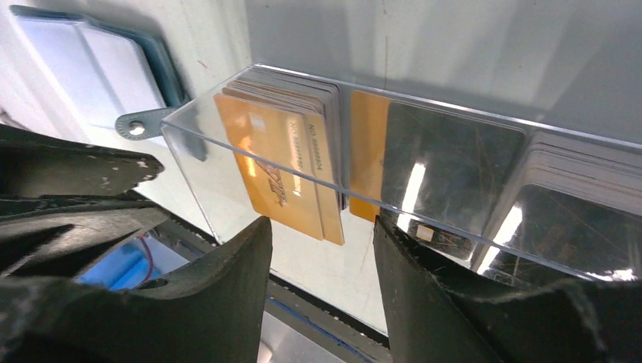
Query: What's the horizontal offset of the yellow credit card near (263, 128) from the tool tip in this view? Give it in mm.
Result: left: 28mm
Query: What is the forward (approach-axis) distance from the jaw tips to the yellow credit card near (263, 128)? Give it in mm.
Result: 35mm
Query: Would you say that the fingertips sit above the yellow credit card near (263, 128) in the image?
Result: no
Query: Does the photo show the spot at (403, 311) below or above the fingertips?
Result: below
